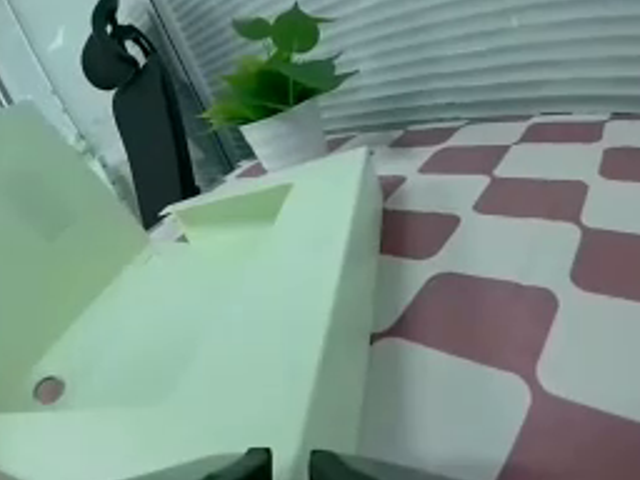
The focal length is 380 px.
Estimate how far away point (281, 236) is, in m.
0.239
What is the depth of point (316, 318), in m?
0.162
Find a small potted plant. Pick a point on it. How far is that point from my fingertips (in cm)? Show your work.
Where the fingertips would meet: at (264, 444), depth ≈ 10.7 cm
Small potted plant: at (268, 93), depth ≈ 42.4 cm
Ahead = object depth − fingertip depth = 42.4 − 10.7 = 31.7 cm
Right of the fingertips ≈ -1.6 cm
Down from the fingertips ≈ -25.9 cm
Distance = √(ahead² + right² + down²) = √(31.7² + (-1.6)² + (-25.9)²) = 41.0 cm
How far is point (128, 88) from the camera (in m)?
0.812
